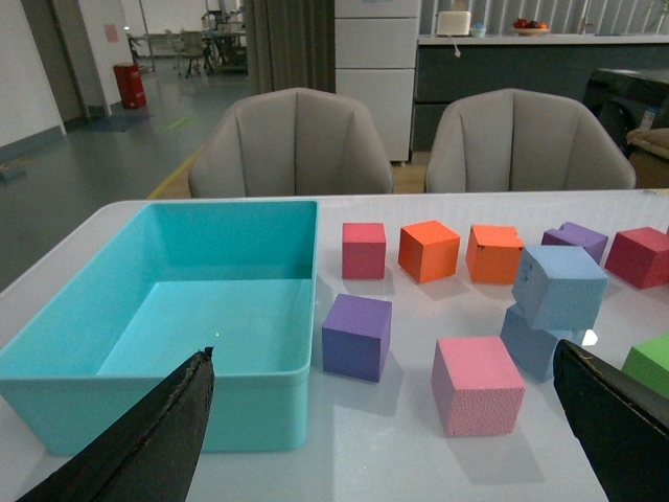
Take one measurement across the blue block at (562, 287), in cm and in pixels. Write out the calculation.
Physical size: about 8.2 cm
Endpoints: (513, 286), (604, 289)
Size in pixels = sqrt((604 - 513)^2 + (289 - 286)^2) = 91 px
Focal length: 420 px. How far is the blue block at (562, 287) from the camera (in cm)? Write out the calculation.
Depth = focal length * physical size / size in pixels = 420 * 8.2 / 91 = 37.8 cm
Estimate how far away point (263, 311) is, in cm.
52.5
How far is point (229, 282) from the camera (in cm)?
57.9
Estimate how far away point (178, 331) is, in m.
0.494
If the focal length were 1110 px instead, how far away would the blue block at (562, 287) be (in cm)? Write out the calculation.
Depth = focal length * physical size / size in pixels = 1110 * 8.2 / 91 = 100.0 cm
